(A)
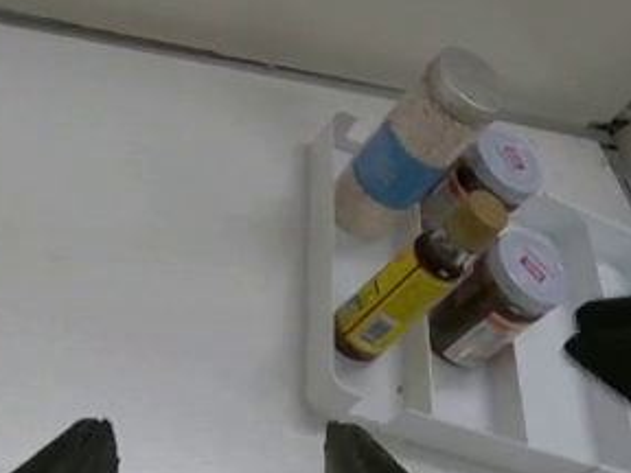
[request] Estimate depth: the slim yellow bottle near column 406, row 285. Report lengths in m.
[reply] ~0.545 meters
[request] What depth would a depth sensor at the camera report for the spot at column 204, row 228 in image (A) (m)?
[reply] ~0.600 meters
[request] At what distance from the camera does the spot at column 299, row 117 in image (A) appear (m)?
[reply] ~0.729 meters
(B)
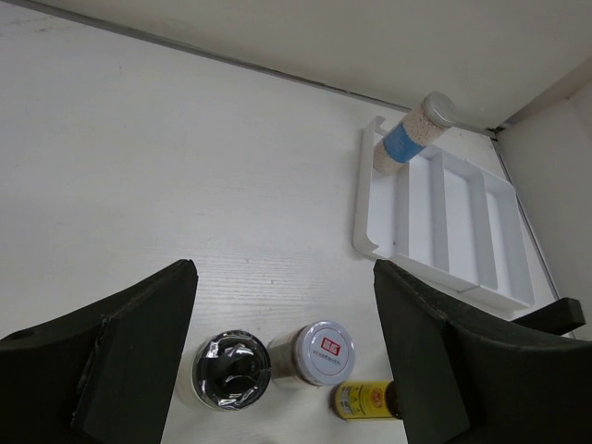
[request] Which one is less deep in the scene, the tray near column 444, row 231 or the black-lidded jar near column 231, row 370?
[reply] The black-lidded jar
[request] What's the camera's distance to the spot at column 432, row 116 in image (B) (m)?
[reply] ~0.515 meters
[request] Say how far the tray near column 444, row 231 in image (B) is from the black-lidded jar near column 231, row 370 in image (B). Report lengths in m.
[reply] ~0.460 meters
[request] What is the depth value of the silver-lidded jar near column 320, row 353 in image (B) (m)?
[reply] ~0.344 meters
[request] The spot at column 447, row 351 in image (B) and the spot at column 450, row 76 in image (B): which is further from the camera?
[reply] The spot at column 450, row 76 in image (B)
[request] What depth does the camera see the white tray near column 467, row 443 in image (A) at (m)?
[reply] ~0.579 meters
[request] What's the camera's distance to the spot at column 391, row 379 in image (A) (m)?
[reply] ~0.604 meters
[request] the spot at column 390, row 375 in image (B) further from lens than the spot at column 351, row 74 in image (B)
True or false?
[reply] False
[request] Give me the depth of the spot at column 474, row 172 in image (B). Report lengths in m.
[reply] ~0.719 meters
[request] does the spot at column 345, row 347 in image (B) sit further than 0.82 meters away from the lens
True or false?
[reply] False
